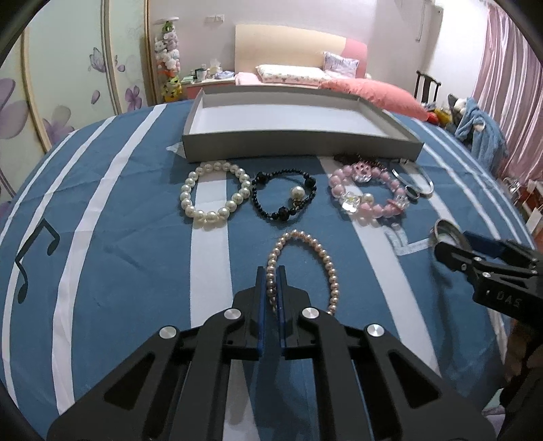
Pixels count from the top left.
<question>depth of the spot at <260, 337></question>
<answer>Approximately 0.064 m.</answer>
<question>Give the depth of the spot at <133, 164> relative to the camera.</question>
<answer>Approximately 0.204 m.</answer>
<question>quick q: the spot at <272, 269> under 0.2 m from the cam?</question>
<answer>Yep.</answer>
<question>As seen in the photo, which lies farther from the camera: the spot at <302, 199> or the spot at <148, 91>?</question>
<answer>The spot at <148, 91>.</answer>
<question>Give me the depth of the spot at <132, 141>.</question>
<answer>Approximately 0.242 m.</answer>
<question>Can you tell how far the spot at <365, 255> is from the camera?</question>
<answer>Approximately 0.147 m.</answer>
